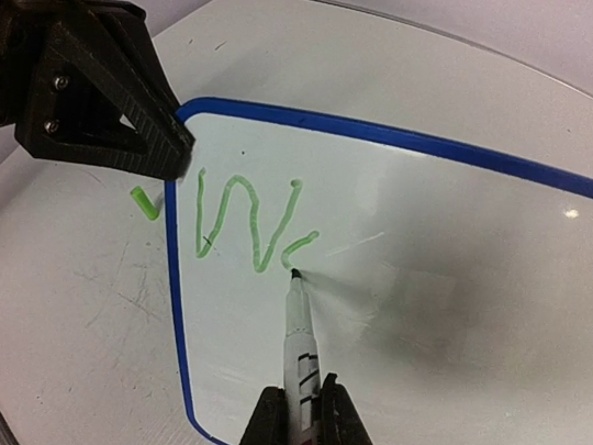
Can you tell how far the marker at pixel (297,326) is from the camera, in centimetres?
11.2 cm
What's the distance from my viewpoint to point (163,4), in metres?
0.575 m
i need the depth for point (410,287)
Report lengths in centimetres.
12.6 cm
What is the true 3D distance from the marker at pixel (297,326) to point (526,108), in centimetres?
42.4 cm
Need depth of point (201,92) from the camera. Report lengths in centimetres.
46.2 cm
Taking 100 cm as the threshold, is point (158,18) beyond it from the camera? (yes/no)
no
